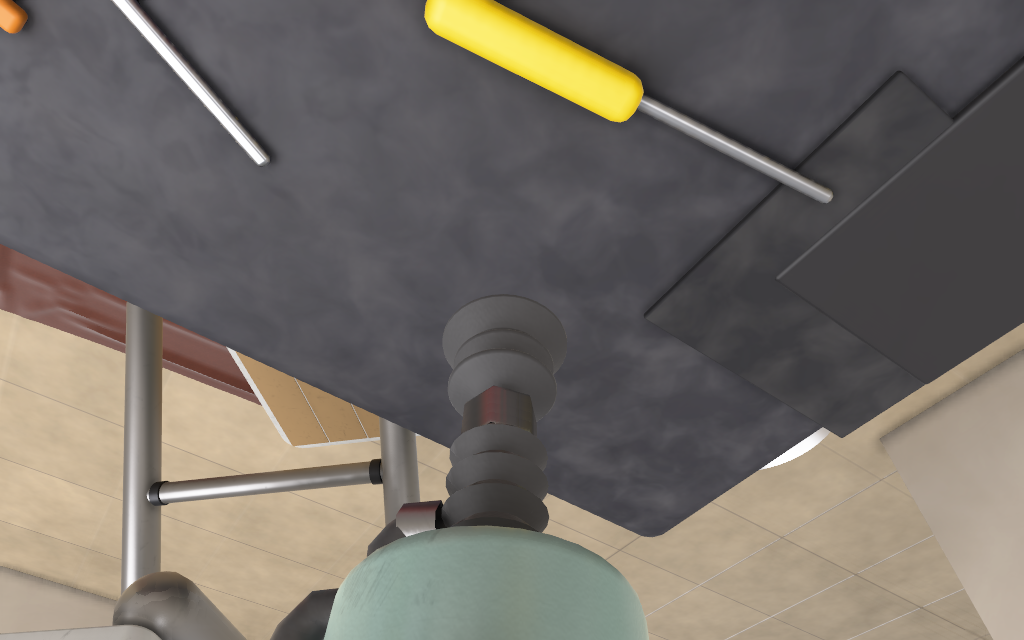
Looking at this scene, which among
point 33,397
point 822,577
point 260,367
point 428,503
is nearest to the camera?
point 428,503

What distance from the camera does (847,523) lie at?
1.857m

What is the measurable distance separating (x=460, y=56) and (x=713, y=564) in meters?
2.020

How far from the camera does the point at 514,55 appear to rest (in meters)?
0.336

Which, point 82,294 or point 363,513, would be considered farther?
point 363,513

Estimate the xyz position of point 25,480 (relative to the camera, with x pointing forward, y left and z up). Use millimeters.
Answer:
(1849, 1443, -476)

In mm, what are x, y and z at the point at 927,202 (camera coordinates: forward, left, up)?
(402, -268, 76)

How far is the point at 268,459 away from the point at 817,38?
5.691 ft

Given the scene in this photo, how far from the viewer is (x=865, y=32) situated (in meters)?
0.349

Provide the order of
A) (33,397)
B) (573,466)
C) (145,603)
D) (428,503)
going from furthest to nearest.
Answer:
(33,397)
(573,466)
(145,603)
(428,503)

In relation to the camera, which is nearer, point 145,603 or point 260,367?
point 145,603

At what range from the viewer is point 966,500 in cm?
137.9

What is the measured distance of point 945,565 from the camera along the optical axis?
1.978 metres

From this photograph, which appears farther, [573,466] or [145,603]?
[573,466]

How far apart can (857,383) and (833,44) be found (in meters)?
0.274

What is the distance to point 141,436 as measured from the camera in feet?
3.171

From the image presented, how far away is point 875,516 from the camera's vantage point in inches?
72.12

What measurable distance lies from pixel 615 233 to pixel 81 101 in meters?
0.350

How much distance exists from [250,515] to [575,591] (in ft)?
6.917

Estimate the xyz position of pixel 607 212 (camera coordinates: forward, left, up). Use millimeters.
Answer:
(423, -65, 73)

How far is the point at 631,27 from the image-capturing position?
0.351 meters

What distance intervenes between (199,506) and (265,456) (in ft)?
1.176

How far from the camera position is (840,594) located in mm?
2103
